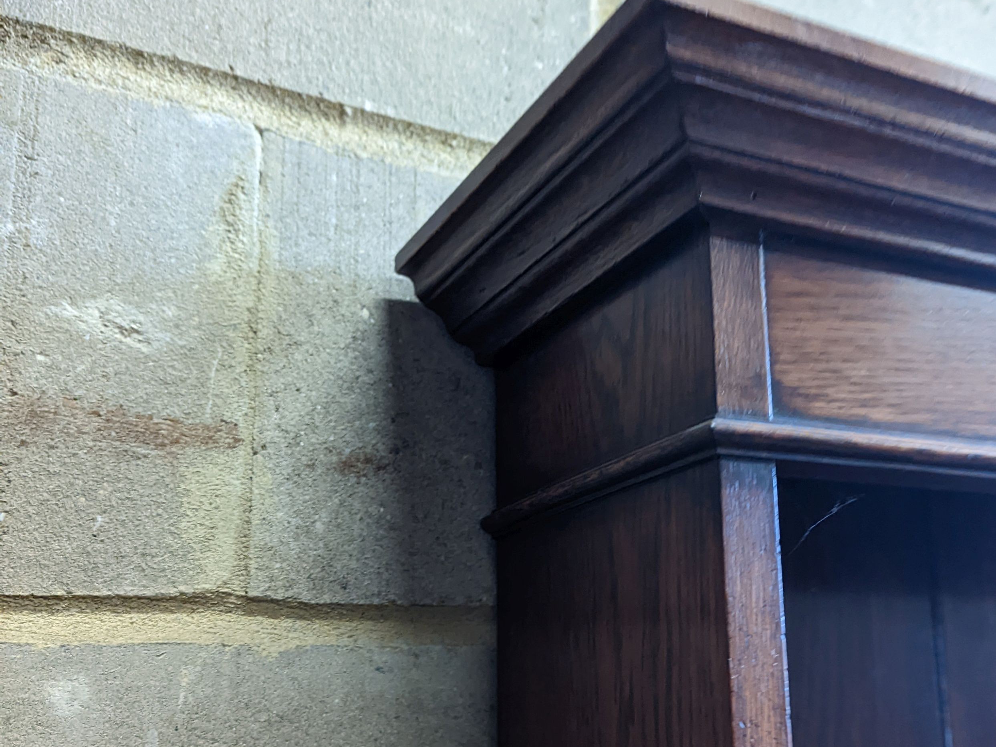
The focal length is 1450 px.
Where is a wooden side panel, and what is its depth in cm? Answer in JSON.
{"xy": [611, 377], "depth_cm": 62.5}
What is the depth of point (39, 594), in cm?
62.7
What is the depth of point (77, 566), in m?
0.635
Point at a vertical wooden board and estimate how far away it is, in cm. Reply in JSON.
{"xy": [739, 328], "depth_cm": 56.4}
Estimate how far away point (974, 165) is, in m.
0.593
